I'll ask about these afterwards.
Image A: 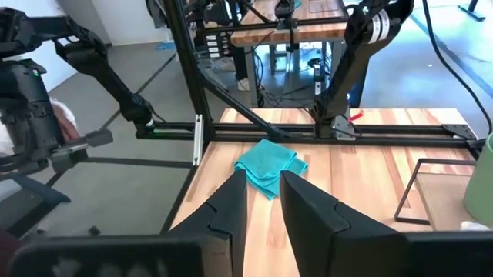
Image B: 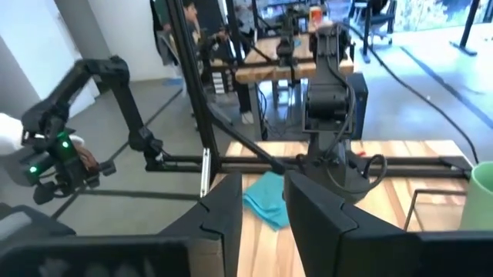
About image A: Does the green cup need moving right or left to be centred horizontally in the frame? Left
